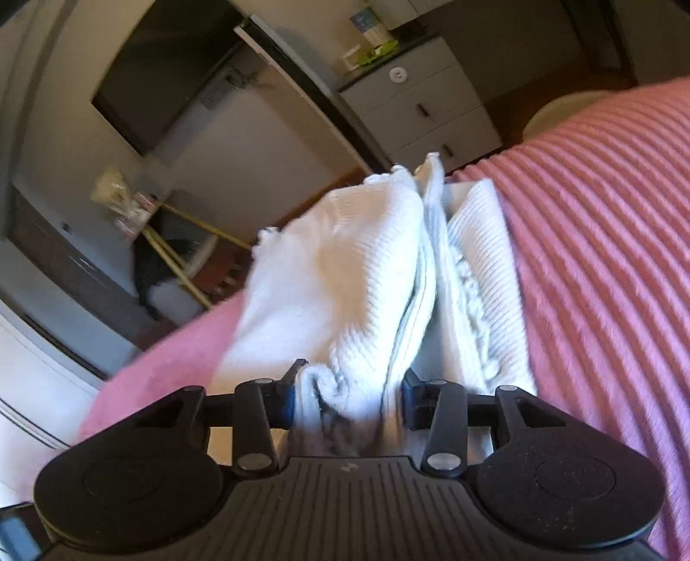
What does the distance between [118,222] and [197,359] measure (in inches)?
64.25

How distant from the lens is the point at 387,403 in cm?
11.3

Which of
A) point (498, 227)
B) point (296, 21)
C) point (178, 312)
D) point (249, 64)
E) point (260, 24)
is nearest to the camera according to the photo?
point (498, 227)

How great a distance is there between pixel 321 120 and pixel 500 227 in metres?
1.528

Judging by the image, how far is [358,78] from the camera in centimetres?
90.0

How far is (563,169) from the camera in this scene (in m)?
0.178

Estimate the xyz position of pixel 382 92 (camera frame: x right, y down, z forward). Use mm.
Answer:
(109, -665, 917)

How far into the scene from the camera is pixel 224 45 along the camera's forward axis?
1.067 metres

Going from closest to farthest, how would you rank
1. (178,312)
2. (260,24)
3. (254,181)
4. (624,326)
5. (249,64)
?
(624,326) < (260,24) < (249,64) < (254,181) < (178,312)

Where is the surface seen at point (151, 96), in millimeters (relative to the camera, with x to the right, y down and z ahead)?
(-1039, -1029, 1218)

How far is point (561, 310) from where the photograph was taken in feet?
0.448

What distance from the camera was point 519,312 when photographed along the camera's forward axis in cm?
14.4

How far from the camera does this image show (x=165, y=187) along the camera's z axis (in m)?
1.731

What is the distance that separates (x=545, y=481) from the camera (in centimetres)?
4.5

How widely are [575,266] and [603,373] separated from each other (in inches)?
2.45

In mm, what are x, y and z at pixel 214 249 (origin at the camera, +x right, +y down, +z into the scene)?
(-847, -273, 1897)

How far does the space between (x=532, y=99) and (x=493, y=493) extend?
1.596 m

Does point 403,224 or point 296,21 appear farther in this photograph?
point 296,21

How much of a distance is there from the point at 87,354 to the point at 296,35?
11.522 ft

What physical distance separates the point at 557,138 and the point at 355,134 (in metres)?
1.160

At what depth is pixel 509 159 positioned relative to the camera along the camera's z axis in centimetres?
22.7

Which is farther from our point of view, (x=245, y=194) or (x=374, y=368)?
(x=245, y=194)
